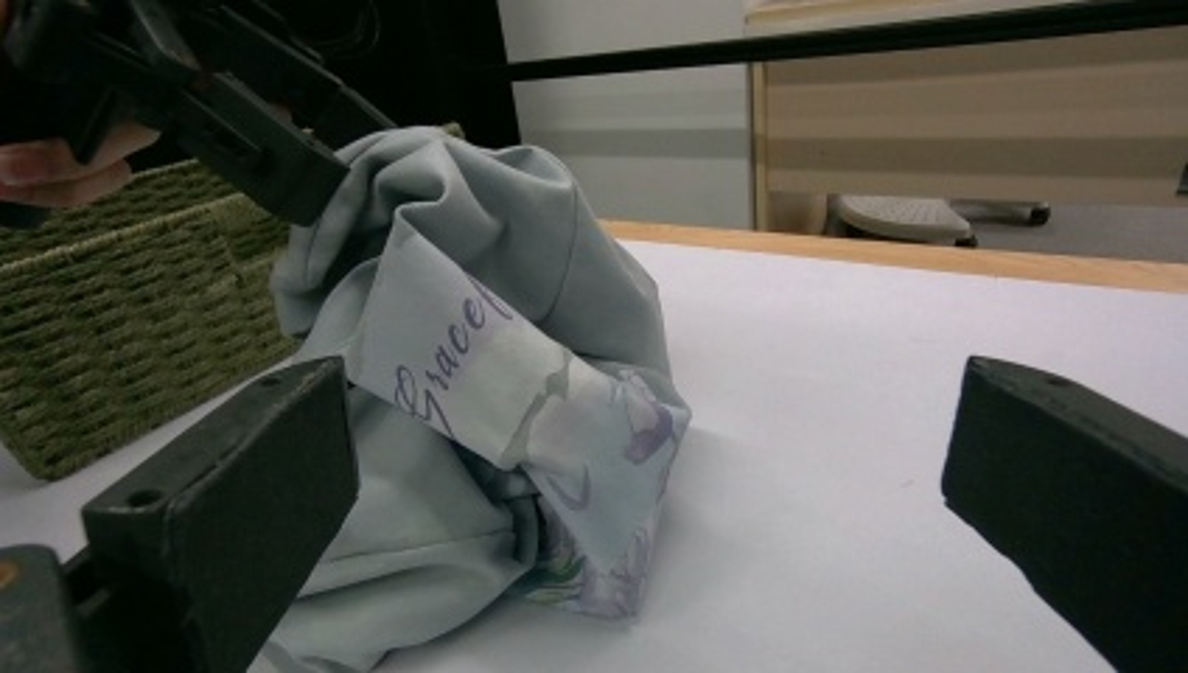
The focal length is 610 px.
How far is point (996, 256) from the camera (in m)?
0.47
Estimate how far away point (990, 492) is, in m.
0.08
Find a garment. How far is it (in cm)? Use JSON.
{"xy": [463, 326], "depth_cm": 17.9}
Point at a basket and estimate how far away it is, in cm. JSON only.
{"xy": [138, 321], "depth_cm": 37.4}
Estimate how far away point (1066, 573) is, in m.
0.07
